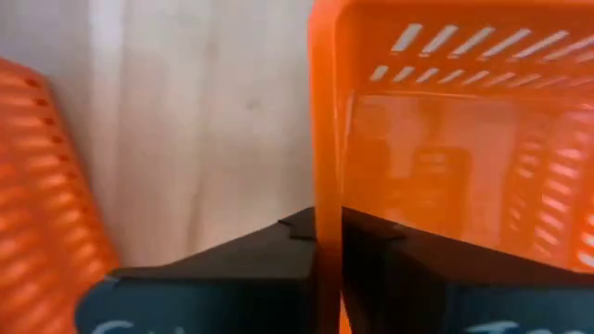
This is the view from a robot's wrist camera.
### Tell me how far it is between the spot at pixel 123,103 and the spot at pixel 74,182.
Options: 36 millimetres | 54 millimetres
36 millimetres

### Quick one: depth of the spot at pixel 388,228?
Options: 164 millimetres | 107 millimetres | 69 millimetres | 252 millimetres
69 millimetres

### Depth of the spot at pixel 192,233 from the viewer?
Options: 215 millimetres | 120 millimetres
120 millimetres

